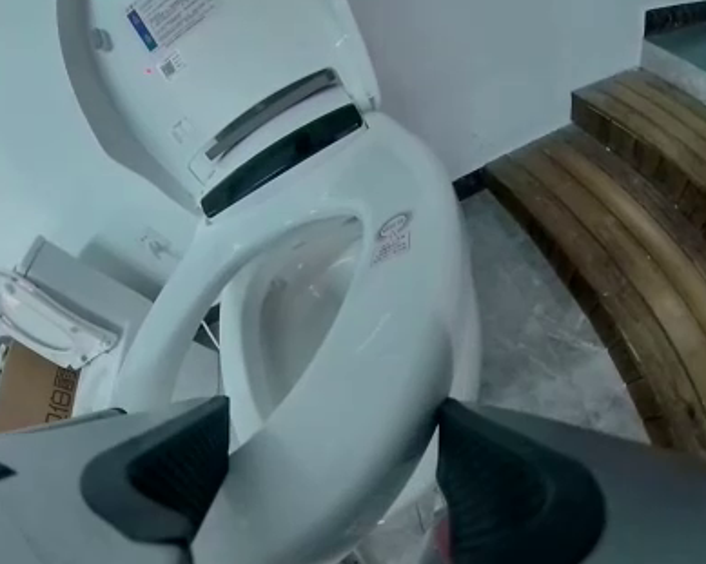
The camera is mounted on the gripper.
**In terms of depth, which comes first from the camera: the spot at (216, 476) or the spot at (476, 111)?**
the spot at (216, 476)

**Camera-wise, the spot at (124, 75) or the spot at (532, 193), which is closer?**
the spot at (124, 75)

**Can you tell how far the spot at (269, 191) is from the camera? In centimeters, please. No need to be exact.**
39 centimeters

**Distance, the spot at (333, 283) to the spot at (216, 476)? In centimeters, please. No need to be exact.**
47 centimeters

**Any idea how far the spot at (532, 193) is from the spot at (124, 75)? In centimeters, please. No need to be exact.**
90 centimeters

**What's the range from the camera to the spot at (155, 42)? In centimeters, please. No need to be exact.**
27 centimeters

